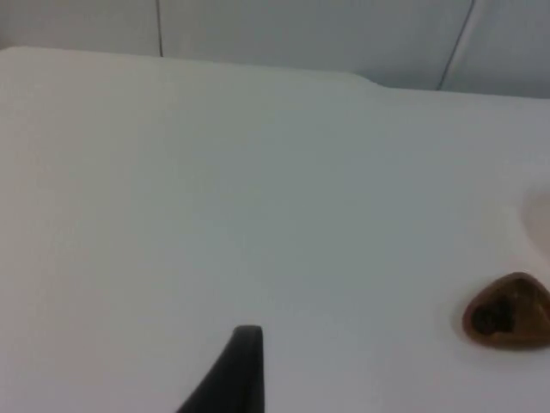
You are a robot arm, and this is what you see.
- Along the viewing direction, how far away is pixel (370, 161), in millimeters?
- I'd estimate 624 millimeters.
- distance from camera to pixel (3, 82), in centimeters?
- I'd estimate 63.9 centimeters.
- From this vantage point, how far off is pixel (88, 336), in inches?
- 17.3 inches.
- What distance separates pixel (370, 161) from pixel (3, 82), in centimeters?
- Somewhere around 45.0 centimeters.
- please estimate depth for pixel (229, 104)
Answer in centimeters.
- Approximately 66.3 centimeters.
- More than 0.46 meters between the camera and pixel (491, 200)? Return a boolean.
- True
